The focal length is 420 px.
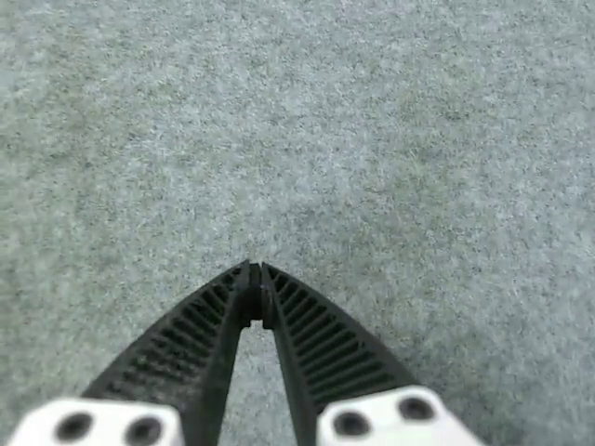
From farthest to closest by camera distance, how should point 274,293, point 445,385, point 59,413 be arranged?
point 445,385 → point 274,293 → point 59,413

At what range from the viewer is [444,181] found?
0.633 ft

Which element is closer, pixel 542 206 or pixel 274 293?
pixel 274 293

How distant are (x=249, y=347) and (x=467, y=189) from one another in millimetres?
118

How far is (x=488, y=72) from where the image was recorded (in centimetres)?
21.2

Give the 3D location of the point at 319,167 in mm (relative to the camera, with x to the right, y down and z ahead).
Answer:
(13, -22, 193)

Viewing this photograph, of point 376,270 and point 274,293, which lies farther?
point 376,270

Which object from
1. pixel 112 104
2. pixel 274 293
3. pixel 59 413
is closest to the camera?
pixel 59 413

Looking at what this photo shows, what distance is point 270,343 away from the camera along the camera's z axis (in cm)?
16.9

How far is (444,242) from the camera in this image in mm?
184

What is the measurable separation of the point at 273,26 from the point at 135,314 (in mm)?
156

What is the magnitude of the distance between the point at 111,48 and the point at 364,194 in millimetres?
147

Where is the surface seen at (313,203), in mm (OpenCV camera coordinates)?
(10, -5, 187)

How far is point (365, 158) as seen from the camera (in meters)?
0.195

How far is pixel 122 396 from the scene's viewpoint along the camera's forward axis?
3.12 inches

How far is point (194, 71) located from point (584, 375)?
0.712ft

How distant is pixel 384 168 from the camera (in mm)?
194

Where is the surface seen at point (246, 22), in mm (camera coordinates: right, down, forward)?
(-23, -100, 220)

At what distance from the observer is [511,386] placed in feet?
0.542

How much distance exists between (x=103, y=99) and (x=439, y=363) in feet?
0.630

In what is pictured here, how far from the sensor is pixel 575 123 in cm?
20.3

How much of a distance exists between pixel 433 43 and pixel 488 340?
146 mm
